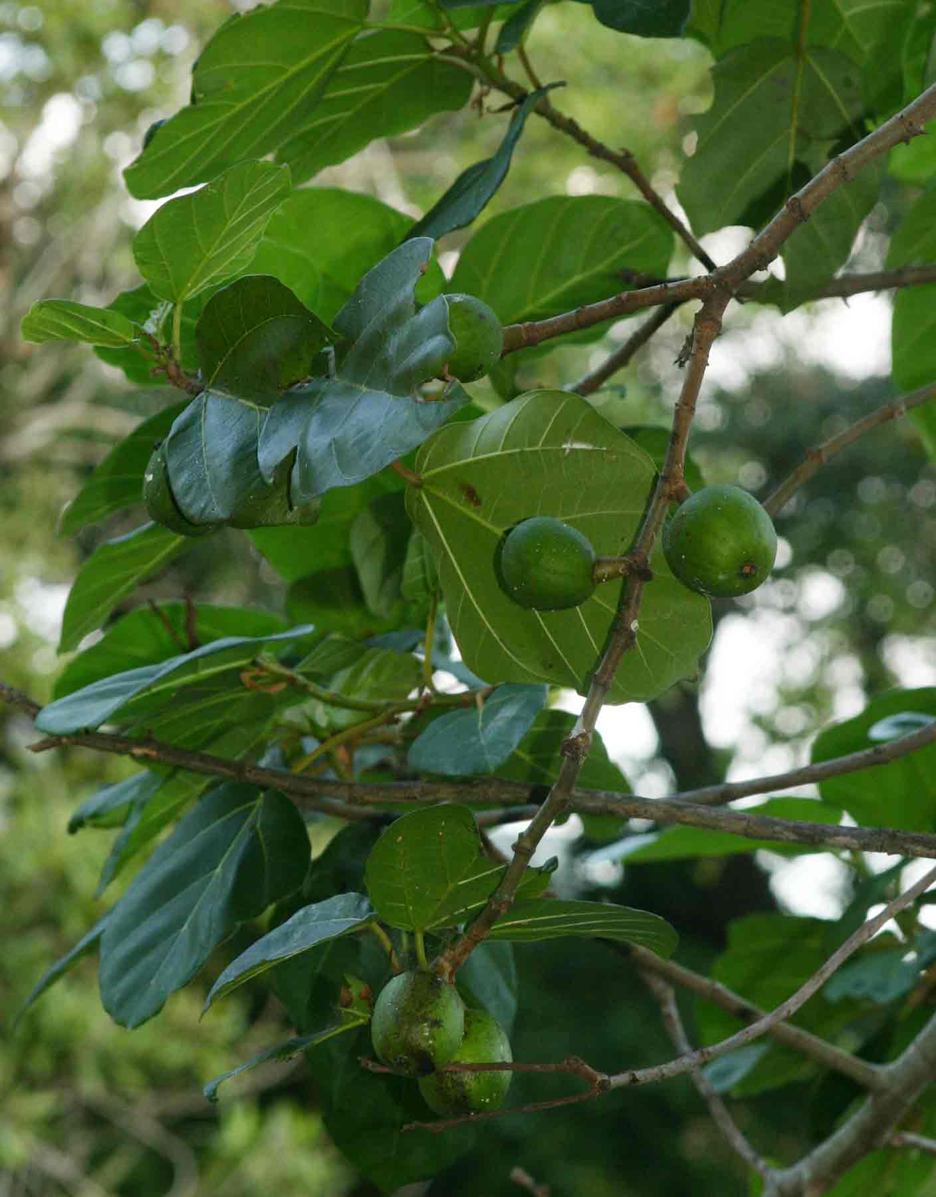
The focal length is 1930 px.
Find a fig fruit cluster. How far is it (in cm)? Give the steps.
Location: (439, 1041)
Edge pixels: (384, 985), (500, 1105)
Size in the image = √((500 − 384)² + (1105 − 985)²) = 167 px
Physical size ≈ 5.4 cm
Distance = focal length × physical size ÷ size in the image = 1930 × 5.4 ÷ 167 = 62.4 cm
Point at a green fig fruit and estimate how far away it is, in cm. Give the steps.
Location: (720, 542)
Edge pixels: (677, 513), (768, 574)
Size in the image = √((768 − 677)² + (574 − 513)²) = 110 px
Physical size ≈ 3.8 cm
Distance = focal length × physical size ÷ size in the image = 1930 × 3.8 ÷ 110 = 66.7 cm
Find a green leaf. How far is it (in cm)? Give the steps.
Location: (575, 493)
Edge pixels: (472, 421), (644, 699)
Size in the image = √((644 − 472)² + (699 − 421)²) = 327 px
Physical size ≈ 12.4 cm
Distance = focal length × physical size ÷ size in the image = 1930 × 12.4 ÷ 327 = 73.2 cm
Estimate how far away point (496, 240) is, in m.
0.927
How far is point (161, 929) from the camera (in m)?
0.803
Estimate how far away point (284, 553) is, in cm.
97.3
